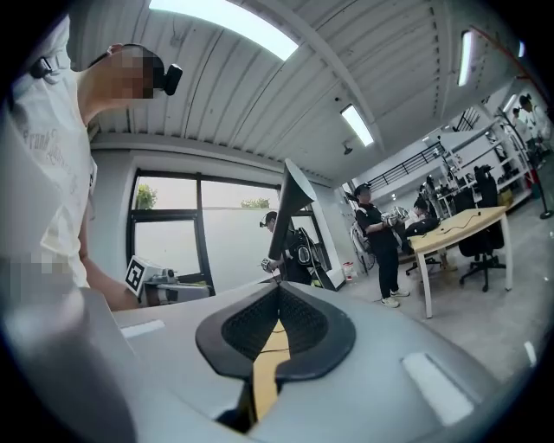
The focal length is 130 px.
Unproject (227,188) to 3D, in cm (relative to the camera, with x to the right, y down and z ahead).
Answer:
(-91.8, -53.0, 215.6)

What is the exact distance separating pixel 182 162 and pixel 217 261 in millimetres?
1482

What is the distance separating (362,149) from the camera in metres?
2.70

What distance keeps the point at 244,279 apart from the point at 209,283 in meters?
0.51

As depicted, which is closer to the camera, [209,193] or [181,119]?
[181,119]

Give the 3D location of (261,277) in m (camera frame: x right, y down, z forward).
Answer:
(-0.284, 0.929, 1.946)

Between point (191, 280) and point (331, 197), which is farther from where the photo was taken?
point (331, 197)

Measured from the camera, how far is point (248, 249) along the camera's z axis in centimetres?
200.0

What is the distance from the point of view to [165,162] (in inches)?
53.91

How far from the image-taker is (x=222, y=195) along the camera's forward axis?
2054mm

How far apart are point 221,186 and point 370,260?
4.05 m

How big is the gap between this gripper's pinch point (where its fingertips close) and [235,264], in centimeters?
189.3

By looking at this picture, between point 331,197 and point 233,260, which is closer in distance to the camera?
point 233,260

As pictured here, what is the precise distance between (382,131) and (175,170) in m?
4.04

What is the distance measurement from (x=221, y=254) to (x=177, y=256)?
580mm

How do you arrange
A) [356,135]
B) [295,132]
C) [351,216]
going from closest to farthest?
[295,132]
[356,135]
[351,216]

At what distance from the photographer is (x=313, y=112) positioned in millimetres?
1616

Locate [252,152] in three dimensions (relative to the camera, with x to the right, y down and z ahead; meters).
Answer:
(-0.493, -1.179, 2.167)

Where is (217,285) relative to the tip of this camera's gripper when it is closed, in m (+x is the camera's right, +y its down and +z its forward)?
(-0.813, 0.827, 1.413)

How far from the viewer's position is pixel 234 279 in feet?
5.52

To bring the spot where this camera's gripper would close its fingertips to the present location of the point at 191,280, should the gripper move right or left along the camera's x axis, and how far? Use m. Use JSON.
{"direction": "left", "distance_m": 1.050}

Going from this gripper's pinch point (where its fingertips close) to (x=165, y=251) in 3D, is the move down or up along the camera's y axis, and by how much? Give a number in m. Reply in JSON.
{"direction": "down", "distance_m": 0.345}

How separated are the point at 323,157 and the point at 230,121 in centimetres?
213.1

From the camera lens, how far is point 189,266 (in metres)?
1.37

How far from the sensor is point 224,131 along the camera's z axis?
1607 mm

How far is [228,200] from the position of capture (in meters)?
2.10

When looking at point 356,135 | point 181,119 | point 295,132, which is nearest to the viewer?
point 181,119
